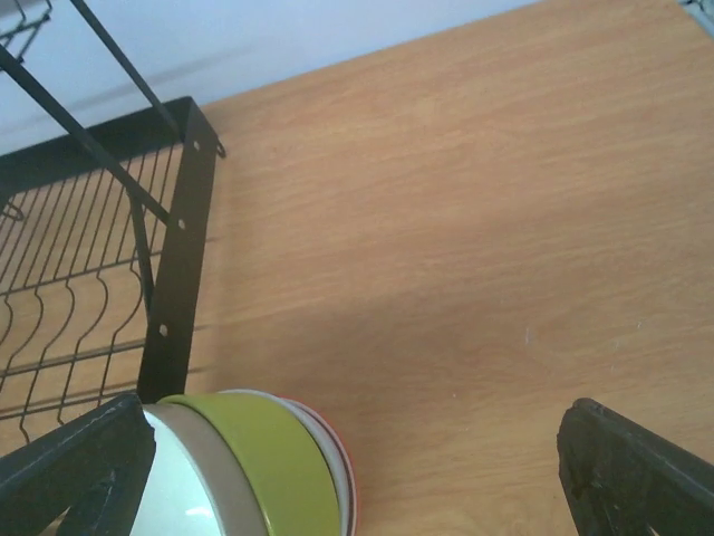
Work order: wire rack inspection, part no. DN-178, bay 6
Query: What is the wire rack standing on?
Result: The wire rack is standing on a wood-look surface.
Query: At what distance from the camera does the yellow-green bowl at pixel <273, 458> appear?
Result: ~16.7 cm
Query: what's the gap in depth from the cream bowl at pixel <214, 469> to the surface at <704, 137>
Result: ~17.4 cm
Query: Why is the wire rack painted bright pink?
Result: The wire rack isn't pink; it is dark, close to black.
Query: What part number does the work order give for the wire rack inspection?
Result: DN-178
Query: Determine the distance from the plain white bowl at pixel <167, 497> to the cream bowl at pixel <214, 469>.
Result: ~1.8 cm
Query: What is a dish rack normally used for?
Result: It is normally used for holding washed dishes while they drain and dry.
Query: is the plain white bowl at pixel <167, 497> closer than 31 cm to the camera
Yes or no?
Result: yes
